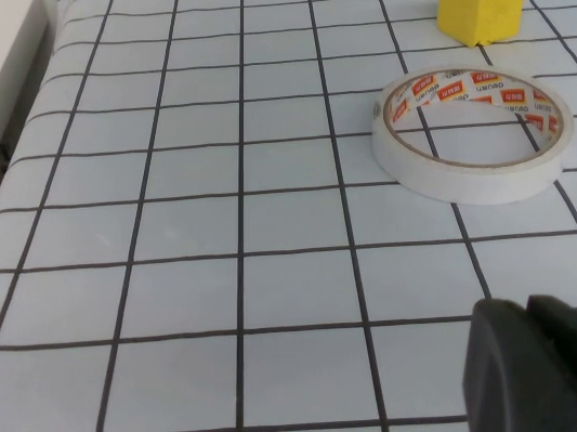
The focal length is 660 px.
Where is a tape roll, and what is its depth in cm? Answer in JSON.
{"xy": [472, 134], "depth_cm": 36.0}
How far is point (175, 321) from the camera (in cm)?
27.6
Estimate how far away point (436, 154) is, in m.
0.349
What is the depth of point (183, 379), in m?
0.254
